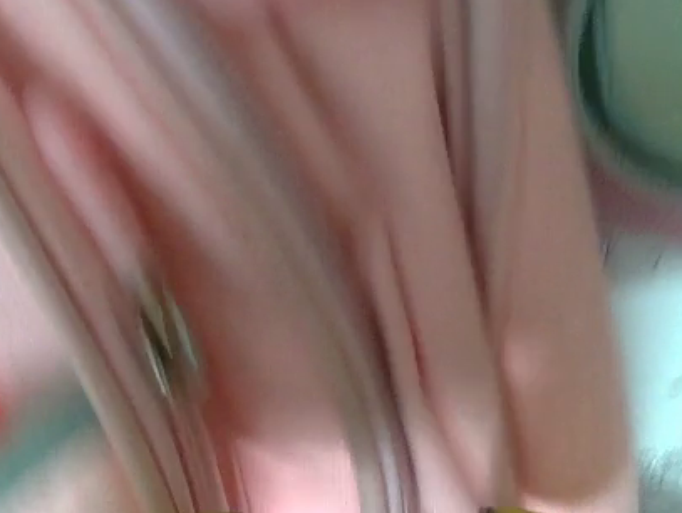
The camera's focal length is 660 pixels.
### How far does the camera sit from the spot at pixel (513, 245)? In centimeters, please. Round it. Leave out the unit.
13

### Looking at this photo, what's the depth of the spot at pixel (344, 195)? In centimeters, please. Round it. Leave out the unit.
14

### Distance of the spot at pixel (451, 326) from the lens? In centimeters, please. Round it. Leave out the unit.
14

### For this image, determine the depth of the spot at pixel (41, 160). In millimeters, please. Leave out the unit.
153

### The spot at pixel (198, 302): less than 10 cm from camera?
Nope

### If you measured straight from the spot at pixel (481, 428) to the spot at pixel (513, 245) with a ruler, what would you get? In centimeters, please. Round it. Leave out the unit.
4

